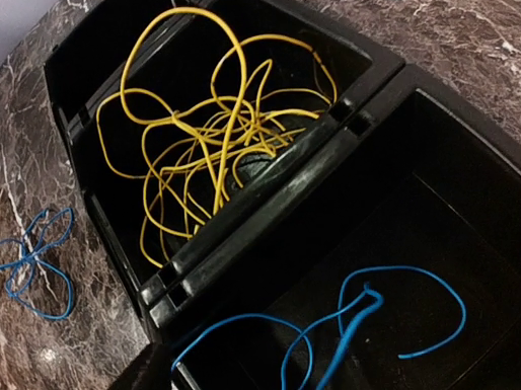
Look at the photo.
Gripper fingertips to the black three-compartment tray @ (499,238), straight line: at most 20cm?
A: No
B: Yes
B: Yes
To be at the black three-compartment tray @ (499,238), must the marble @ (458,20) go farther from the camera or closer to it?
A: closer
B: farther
A: closer
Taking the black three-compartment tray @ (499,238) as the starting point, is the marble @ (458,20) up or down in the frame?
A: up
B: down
A: up
